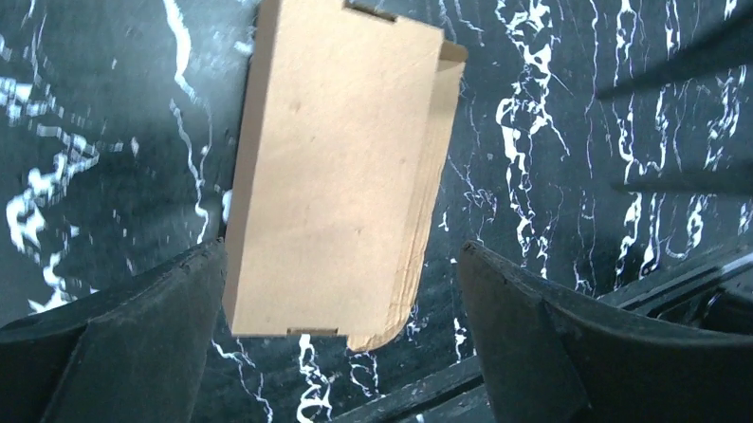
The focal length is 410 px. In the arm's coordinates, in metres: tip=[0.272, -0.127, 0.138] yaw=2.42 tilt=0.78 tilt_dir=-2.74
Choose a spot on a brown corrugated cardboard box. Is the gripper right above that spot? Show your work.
Brown corrugated cardboard box: at (356, 72)
Spot straight below the gripper: (288, 209)
Gap right in the image ≈ 0.036 m
Gap up in the image ≈ 0.069 m
Image right, in the arm's axes = (cos(yaw), sin(yaw)) = (cos(2.42), sin(2.42)) = (-0.751, 0.661)
Image up, in the arm's axes = (-sin(yaw), cos(yaw)) = (-0.661, -0.751)
Move = gap right × image right + gap up × image up = 0.036 × (-0.751, 0.661) + 0.069 × (-0.661, -0.751) = (-0.073, -0.028) m
Goal = tip + move = (0.272, -0.127) + (-0.073, -0.028) = (0.199, -0.155) m
Length of the move = √((-0.073)² + (-0.028)²) = 0.078 m
Lined up (within 0.02 m)? 0.078 ≥ 0.02, so no
